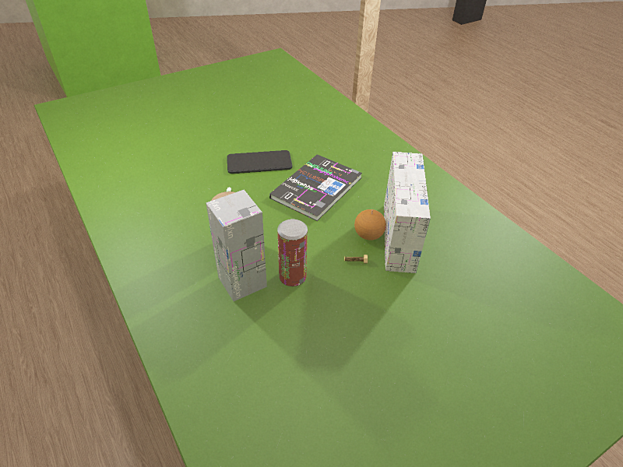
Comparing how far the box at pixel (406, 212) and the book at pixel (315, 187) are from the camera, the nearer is the box.
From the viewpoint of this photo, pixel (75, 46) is 248.7 centimetres away.
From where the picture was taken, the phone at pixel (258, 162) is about 120.7 centimetres away.
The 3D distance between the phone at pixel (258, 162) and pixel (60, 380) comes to 91.1 centimetres.
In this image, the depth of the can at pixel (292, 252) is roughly 86.2 centimetres.
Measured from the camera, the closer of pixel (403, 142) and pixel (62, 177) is pixel (403, 142).
